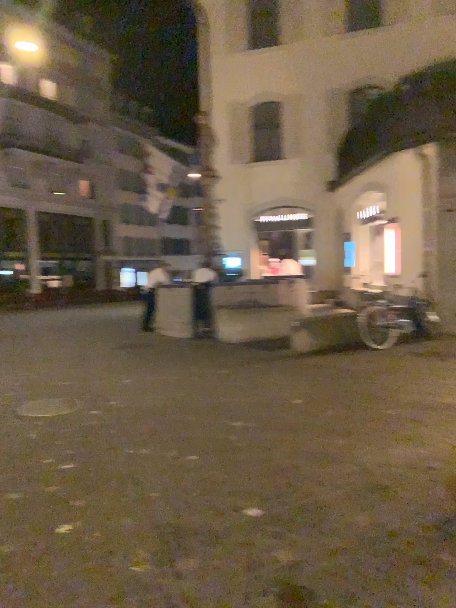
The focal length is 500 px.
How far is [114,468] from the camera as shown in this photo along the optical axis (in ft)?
12.9

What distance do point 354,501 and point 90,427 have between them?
273cm

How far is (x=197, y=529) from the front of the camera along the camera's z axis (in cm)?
297

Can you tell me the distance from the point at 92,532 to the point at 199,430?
1.74 metres

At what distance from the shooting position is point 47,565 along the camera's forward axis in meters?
2.67

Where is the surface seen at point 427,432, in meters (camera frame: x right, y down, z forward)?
(1.63, 1.10, 4.11)

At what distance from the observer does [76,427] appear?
16.1 ft

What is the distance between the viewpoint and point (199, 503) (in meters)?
3.27

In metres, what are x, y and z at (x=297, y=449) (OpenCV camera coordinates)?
(0.56, 1.21, 4.02)

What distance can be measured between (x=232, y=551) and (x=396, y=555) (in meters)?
0.85

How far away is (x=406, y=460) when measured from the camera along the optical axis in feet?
12.0

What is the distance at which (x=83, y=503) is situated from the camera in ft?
11.0

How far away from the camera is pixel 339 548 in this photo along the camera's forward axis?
8.81 feet

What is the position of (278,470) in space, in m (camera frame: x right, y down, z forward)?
(0.37, 1.26, 3.67)

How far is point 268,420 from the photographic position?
185 inches
